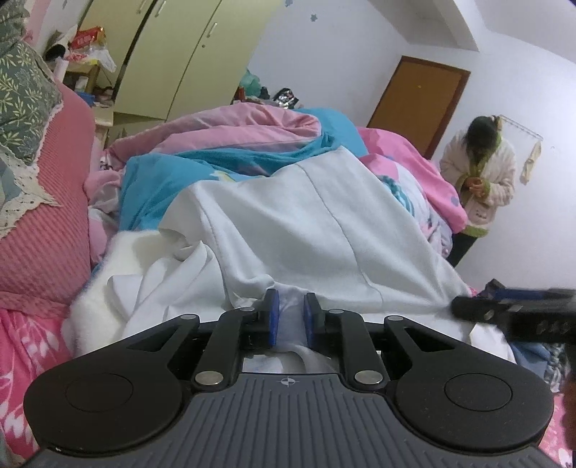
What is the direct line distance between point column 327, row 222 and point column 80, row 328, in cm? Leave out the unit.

14.7

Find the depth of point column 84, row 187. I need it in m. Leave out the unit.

0.279

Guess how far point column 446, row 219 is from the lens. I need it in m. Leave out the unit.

0.922

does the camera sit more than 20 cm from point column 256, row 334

nope

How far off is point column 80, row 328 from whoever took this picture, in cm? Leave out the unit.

9.2

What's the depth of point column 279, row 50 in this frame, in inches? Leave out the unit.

63.3

